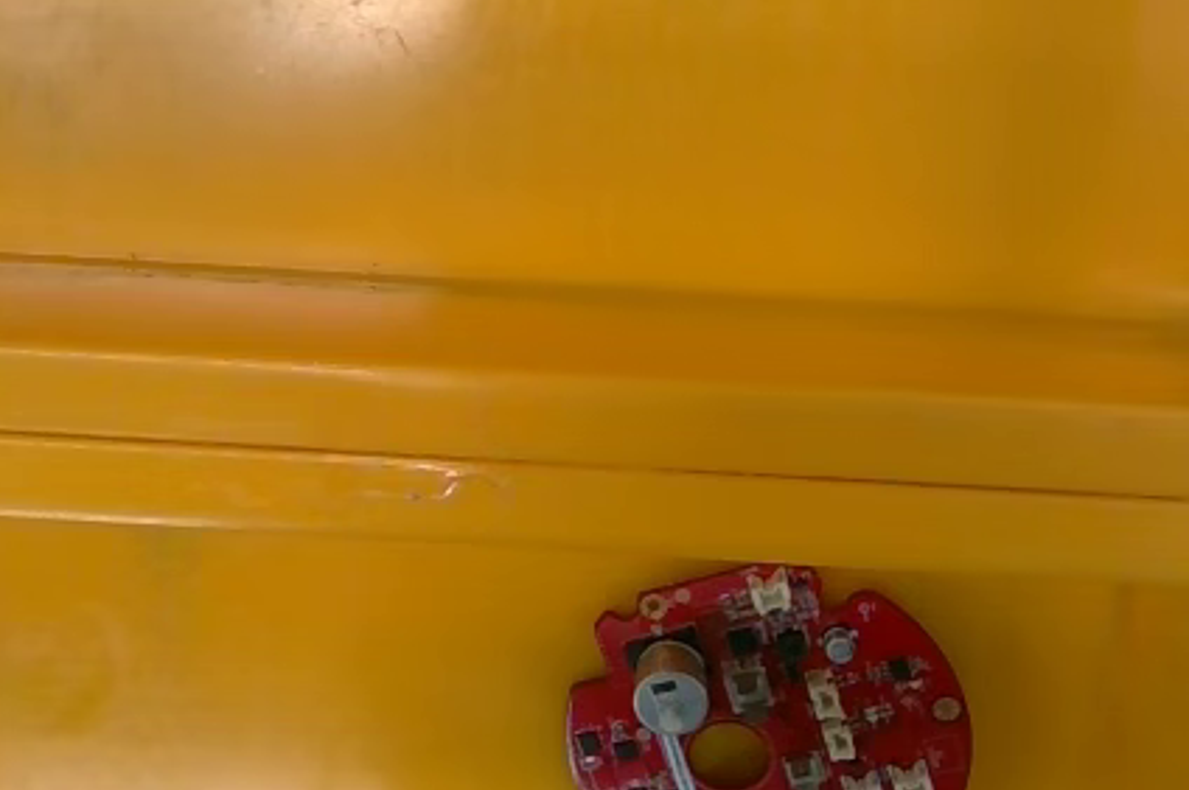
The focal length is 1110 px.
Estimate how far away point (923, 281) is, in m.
0.235
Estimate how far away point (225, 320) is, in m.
0.201
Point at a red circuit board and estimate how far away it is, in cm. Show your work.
Location: (859, 687)
Opposite edges: (567, 743), (968, 730)
Apparent size = sqrt((968 - 567)^2 + (743 - 730)^2) = 401 px
True size: about 9.1 cm
Depth = focal length * true size / apparent size = 1110 * 9.1 / 401 = 25.2 cm
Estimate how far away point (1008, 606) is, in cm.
25.4
